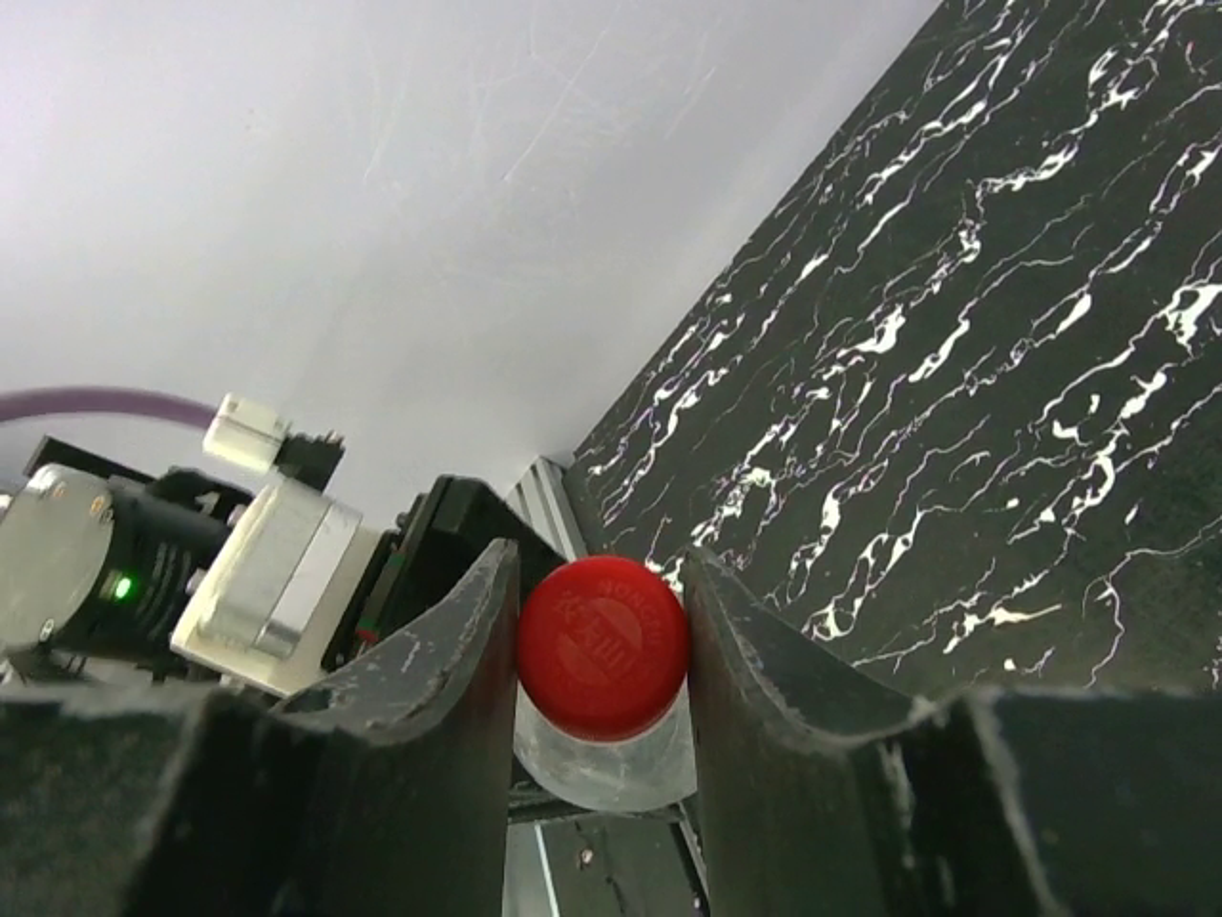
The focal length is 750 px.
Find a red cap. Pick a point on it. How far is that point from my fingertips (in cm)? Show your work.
Where the fingertips would meet: at (609, 564), depth ≈ 14.9 cm
Red cap: at (604, 621), depth ≈ 12.5 cm
Ahead = object depth - fingertip depth = 12.5 - 14.9 = -2.4 cm
Right of the fingertips ≈ -0.1 cm
Down from the fingertips ≈ 0.6 cm
Total distance = sqrt(ahead^2 + right^2 + down^2) = sqrt((-2.4)^2 + (-0.1)^2 + 0.6^2) = 2.5 cm
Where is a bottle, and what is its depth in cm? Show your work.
Location: (604, 721)
Opposite edges: (520, 689), (684, 680)
Apparent size = sqrt((684 - 520)^2 + (689 - 680)^2) = 164 px
Physical size ≈ 2.7 cm
Depth = focal length * physical size / apparent size = 750 * 2.7 / 164 = 12.3 cm
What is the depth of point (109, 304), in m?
0.661
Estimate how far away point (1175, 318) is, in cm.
39.0
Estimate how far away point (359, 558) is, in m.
0.240
